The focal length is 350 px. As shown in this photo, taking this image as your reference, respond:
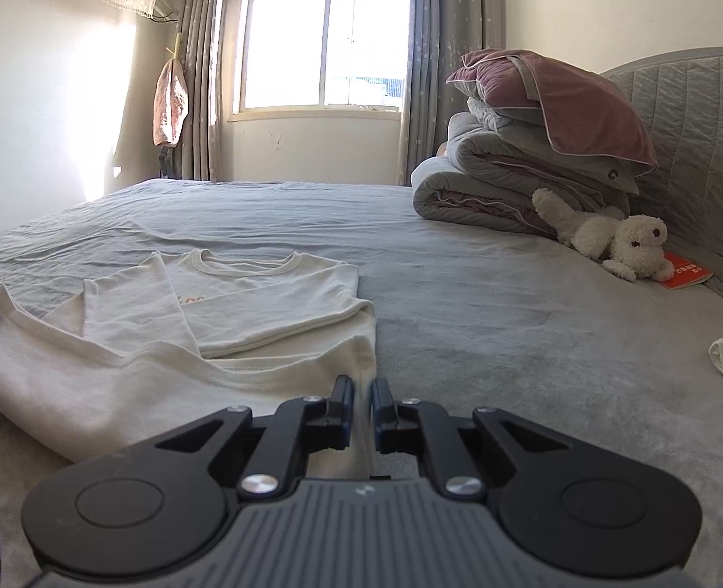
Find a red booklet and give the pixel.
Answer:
[688,270]

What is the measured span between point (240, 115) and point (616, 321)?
9.245 feet

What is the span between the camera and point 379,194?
1.24 metres

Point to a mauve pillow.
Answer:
[547,97]

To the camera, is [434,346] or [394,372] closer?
[394,372]

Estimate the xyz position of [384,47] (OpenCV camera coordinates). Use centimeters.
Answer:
(18.3, -196.5, 226.6)

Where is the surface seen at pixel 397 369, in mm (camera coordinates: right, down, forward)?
(27, 55, 252)

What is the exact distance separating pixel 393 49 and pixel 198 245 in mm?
2585

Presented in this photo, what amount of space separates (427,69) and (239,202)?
1910mm

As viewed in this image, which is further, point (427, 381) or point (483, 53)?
point (483, 53)

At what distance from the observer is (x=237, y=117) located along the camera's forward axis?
240.0 cm

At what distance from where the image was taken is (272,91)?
7.934 feet

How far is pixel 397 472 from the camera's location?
149 mm

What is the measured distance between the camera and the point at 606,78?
2.982 ft

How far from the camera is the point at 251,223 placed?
717mm

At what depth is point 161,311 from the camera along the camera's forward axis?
10.57 inches

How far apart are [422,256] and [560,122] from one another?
0.42m

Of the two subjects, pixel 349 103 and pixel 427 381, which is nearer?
pixel 427 381

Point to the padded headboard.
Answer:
(688,130)

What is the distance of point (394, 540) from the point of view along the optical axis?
4.3 cm

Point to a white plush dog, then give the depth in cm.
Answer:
[613,237], 55.0 cm
